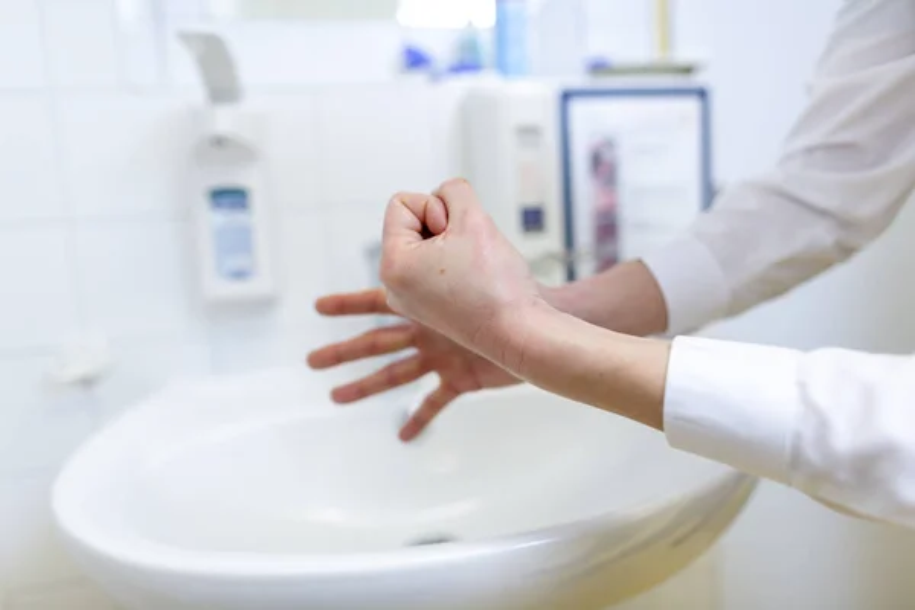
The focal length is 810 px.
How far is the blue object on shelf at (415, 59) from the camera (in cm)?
92.5
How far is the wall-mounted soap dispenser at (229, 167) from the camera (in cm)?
86.8
